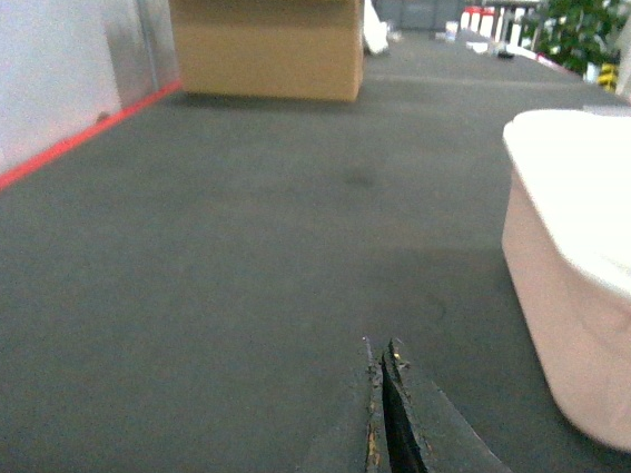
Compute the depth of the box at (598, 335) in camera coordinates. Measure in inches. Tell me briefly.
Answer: Depth: 10.2 in.
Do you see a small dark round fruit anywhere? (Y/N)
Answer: N.
